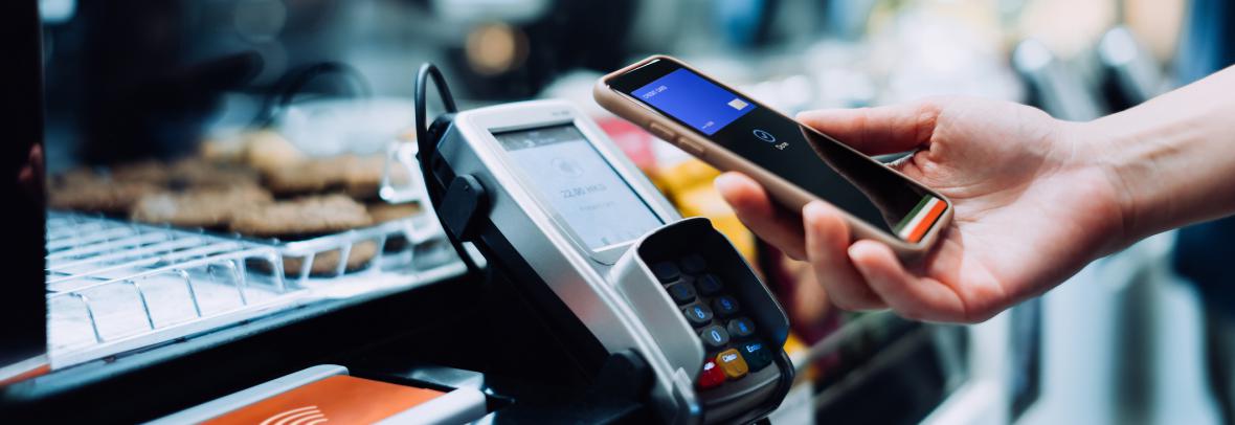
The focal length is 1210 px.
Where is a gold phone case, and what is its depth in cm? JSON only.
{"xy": [749, 169], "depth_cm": 42.7}
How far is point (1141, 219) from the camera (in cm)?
51.5
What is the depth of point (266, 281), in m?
0.482
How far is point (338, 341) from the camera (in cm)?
45.9
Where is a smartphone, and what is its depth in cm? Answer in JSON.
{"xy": [776, 152], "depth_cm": 44.5}
